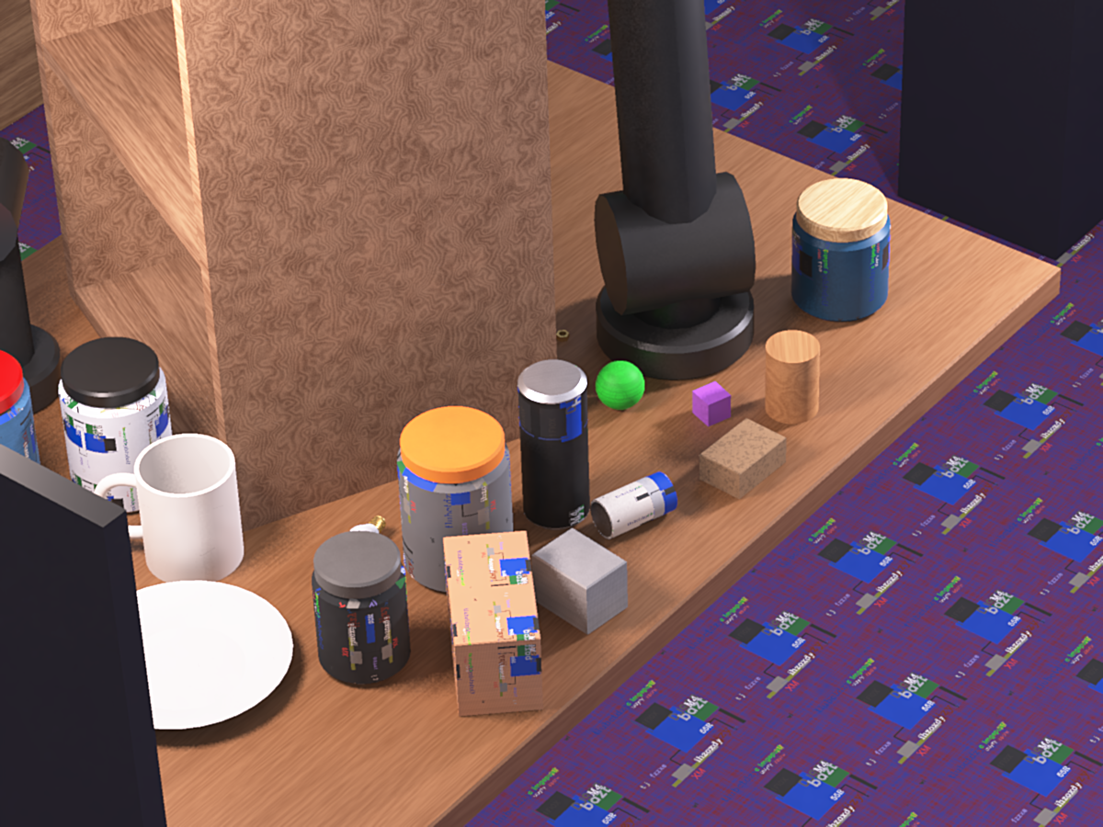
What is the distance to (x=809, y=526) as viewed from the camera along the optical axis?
4.243 metres

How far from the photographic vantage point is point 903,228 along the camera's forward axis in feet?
10.470

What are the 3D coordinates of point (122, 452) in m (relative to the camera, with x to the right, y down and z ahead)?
(-0.335, 0.031, 2.870)

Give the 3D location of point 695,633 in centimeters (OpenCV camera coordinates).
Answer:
(16.1, 24.6, 410.4)

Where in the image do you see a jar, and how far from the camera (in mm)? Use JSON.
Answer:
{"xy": [111, 411], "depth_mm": 2848}

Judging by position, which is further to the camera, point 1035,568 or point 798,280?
point 1035,568

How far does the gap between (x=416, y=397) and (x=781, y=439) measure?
29.3 cm

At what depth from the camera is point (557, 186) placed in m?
3.255

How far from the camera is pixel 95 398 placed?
2.841 metres

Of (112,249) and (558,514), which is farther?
(112,249)

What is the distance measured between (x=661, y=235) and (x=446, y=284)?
0.213 metres

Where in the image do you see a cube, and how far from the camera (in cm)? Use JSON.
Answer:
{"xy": [711, 403], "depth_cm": 296.9}

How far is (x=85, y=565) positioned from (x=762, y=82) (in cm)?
288.9

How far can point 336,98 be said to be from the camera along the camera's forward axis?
269.9cm

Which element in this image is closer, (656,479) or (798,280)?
(656,479)

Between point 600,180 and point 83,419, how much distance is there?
0.613 m

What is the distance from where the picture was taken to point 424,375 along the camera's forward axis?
289.0 centimetres

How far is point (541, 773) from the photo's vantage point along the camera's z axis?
3934mm

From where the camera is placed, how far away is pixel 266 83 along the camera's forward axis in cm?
266.1
